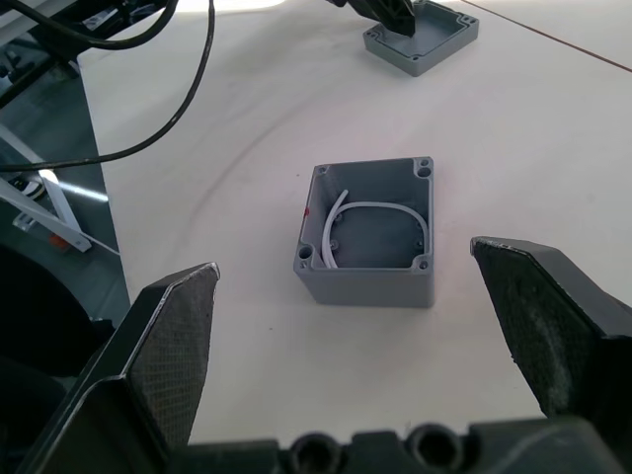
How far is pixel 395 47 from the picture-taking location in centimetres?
34.3

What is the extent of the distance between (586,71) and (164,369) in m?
0.34

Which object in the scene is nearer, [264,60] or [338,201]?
[338,201]

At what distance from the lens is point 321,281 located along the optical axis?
7.70 inches

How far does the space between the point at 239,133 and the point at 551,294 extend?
311mm

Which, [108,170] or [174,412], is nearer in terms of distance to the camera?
[174,412]

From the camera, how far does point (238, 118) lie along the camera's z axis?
1.159 ft

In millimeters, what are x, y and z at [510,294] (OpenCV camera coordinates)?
(43, 13, 86)

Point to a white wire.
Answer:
[375, 204]

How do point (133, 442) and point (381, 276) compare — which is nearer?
point (133, 442)

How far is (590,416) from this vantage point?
0.207 feet

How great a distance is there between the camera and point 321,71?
366 mm

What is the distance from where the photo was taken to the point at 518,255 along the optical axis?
3.18 inches

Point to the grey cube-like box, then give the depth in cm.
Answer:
(367, 234), 23.8 cm

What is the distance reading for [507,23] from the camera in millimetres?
338

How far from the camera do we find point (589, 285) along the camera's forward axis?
6.7 cm

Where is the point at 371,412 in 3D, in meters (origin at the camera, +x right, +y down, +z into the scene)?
(0.026, 0.086, 0.186)

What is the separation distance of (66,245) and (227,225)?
1.24 m

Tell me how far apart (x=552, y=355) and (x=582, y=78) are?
292mm
